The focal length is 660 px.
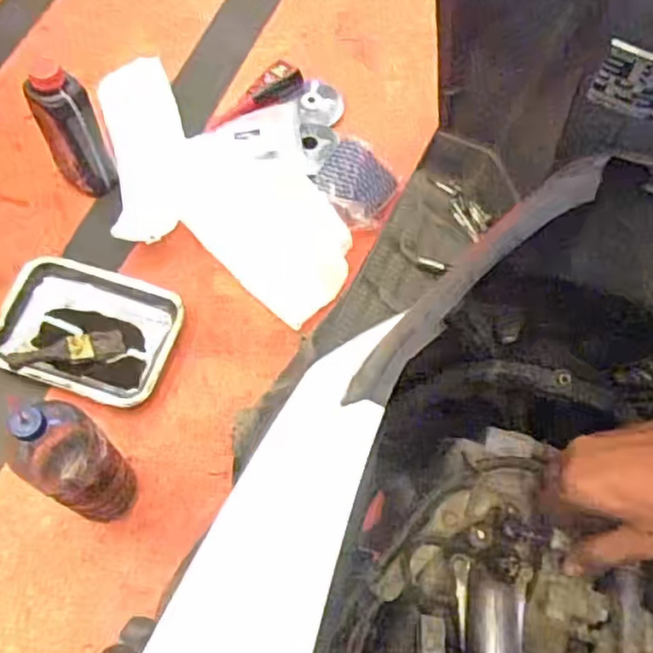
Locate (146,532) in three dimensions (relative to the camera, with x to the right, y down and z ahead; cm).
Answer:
(-24.7, 28.2, 90.3)

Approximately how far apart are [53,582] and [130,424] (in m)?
0.22

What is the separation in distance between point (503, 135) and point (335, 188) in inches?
14.42

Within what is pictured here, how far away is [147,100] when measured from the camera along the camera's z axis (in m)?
1.15

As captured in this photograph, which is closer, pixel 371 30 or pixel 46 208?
pixel 46 208

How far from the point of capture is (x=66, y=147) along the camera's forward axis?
3.393 feet

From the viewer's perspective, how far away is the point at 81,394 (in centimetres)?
94.1

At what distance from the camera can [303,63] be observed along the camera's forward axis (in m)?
1.25

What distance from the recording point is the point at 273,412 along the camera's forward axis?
90.1cm

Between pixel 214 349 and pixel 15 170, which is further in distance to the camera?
pixel 15 170

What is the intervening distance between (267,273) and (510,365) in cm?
60.7

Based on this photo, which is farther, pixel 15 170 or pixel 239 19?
pixel 239 19

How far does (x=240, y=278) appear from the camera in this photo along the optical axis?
3.590 ft

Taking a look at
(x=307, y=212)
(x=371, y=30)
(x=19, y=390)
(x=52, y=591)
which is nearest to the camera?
(x=52, y=591)

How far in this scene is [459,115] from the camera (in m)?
0.78

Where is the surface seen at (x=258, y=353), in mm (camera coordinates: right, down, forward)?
(-103, 41, 1002)

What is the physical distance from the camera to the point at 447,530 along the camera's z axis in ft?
1.55

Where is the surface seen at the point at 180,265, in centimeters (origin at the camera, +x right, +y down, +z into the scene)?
(-22.8, -9.5, 102.8)

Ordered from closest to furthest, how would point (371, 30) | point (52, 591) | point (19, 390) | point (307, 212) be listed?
point (52, 591) → point (19, 390) → point (307, 212) → point (371, 30)

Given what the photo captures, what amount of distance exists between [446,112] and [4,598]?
824mm

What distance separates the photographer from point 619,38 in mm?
557

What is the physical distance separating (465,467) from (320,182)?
0.72 metres

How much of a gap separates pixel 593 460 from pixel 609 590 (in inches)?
4.82
